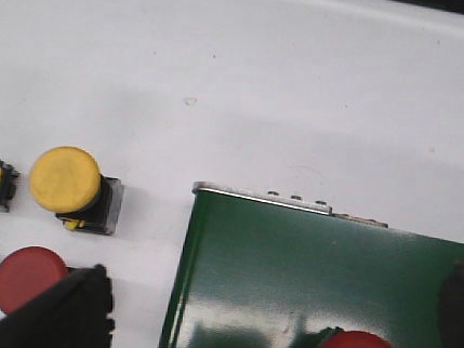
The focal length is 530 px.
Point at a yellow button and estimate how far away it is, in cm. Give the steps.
Position in the image: (64, 177)
Edge pixels: (29, 179), (100, 179)
Size in pixels = 100 - 29 = 71 px
Real size: about 3.7 cm
Distance = focal length * real size / size in pixels = 530 * 3.7 / 71 = 27.6 cm
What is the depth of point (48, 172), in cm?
29.0
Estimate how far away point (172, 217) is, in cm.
36.2
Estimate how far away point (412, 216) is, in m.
0.371
